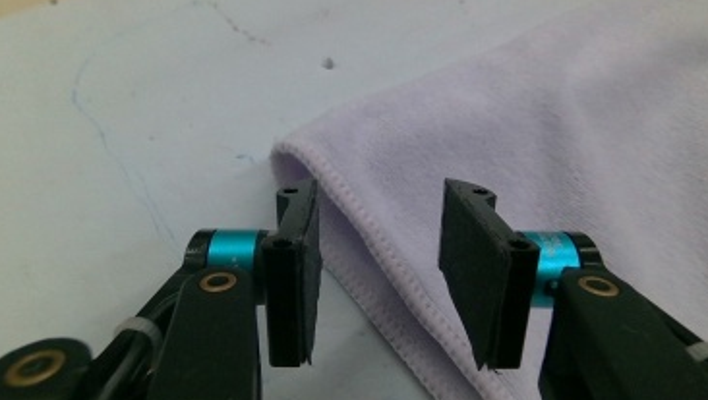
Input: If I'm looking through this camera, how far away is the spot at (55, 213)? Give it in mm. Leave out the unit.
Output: 127
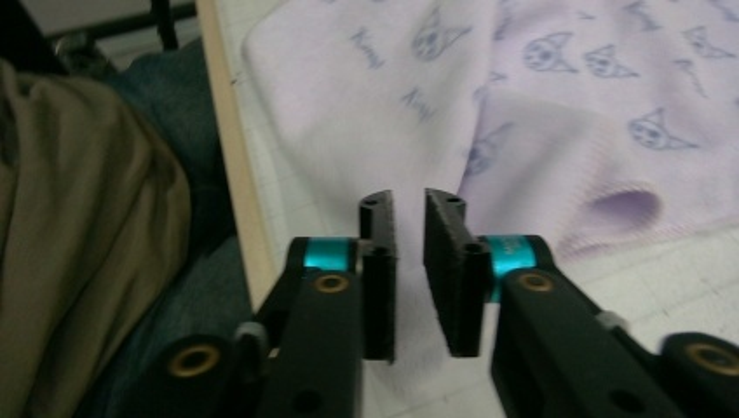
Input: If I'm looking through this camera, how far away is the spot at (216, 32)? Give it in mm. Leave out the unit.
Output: 252
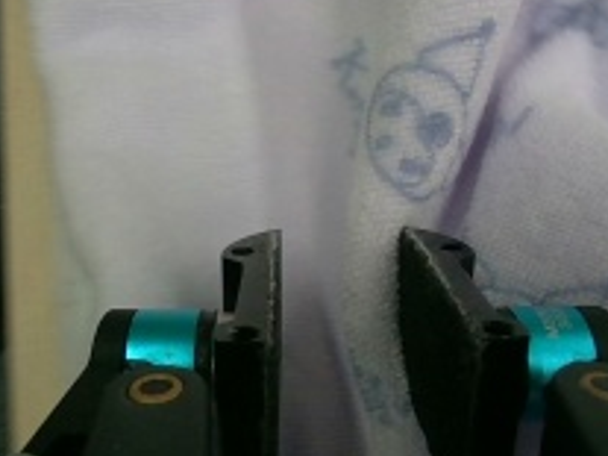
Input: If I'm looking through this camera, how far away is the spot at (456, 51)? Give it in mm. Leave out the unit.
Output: 116
